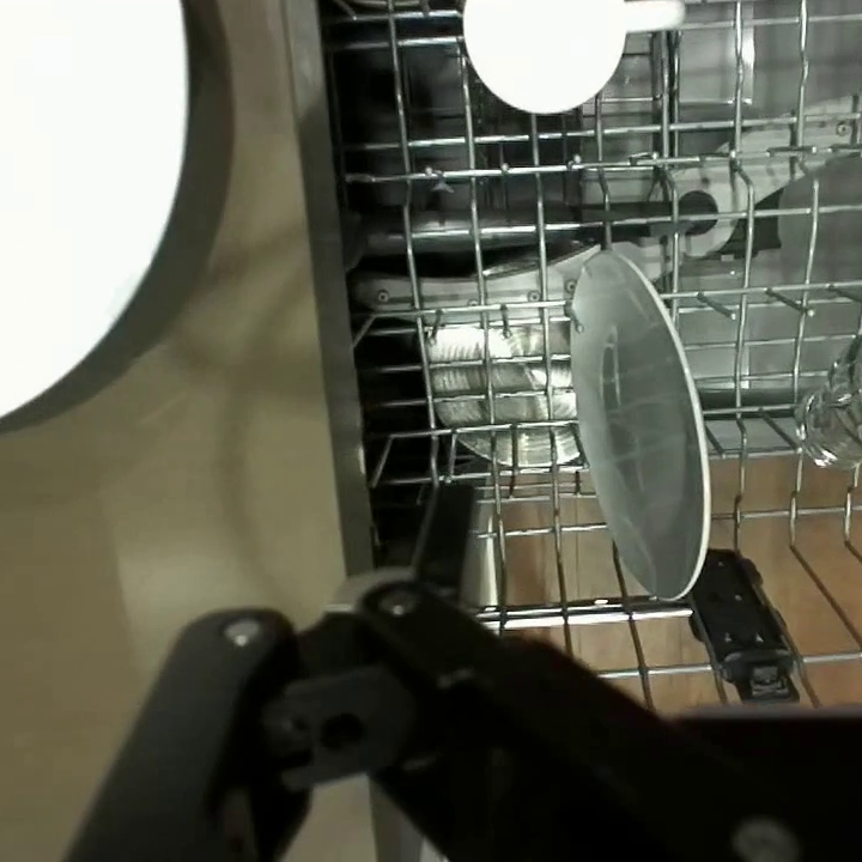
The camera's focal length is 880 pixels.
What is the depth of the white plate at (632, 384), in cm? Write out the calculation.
Actual size ≈ 19.4 cm
Edges: (604, 251), (677, 598)
Size in pixels = sqrt((677 - 604)^2 + (598 - 251)^2) = 355 px
Depth = focal length * actual size / size in pixels = 880 * 19.4 / 355 = 48.1 cm
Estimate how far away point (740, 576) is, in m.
0.60
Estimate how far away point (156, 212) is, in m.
0.21
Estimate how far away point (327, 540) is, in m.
0.27
